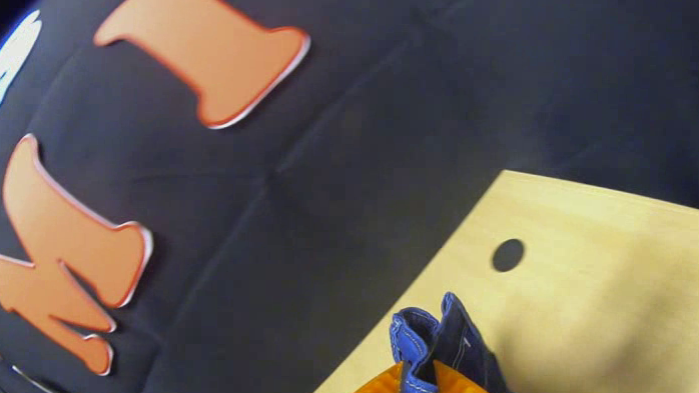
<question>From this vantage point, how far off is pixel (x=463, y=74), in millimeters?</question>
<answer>440 mm</answer>
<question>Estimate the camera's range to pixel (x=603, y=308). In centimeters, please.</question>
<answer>21.3 cm</answer>
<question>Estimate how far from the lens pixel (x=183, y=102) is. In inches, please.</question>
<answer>12.7 in</answer>
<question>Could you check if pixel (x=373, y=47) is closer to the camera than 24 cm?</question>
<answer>no</answer>
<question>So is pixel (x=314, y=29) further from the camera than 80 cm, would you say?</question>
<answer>no</answer>
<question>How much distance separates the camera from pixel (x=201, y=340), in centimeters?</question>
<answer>40.4 cm</answer>
